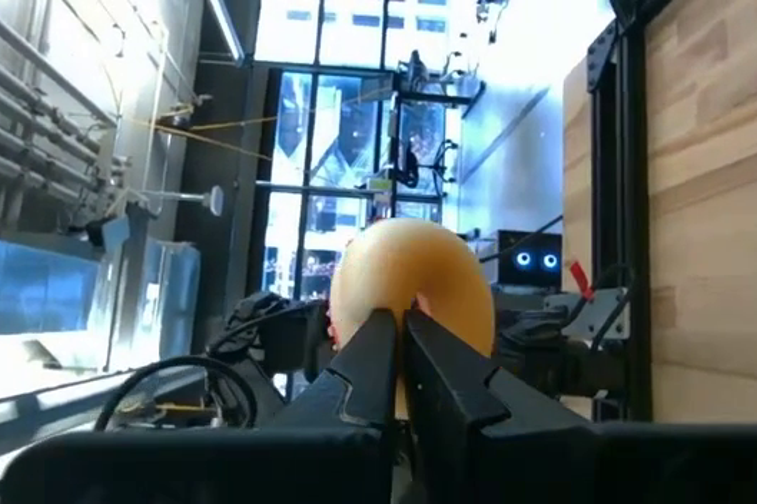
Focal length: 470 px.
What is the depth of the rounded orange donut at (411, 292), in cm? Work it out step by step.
True size: about 3.9 cm
Edge pixels: (332, 281), (489, 288)
Size in the image = sqrt((489 - 332)^2 + (288 - 281)^2) = 157 px
Depth = focal length * true size / size in the image = 470 * 3.9 / 157 = 11.7 cm
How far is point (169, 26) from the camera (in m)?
4.189
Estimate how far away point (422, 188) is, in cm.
442.2
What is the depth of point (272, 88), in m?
4.612
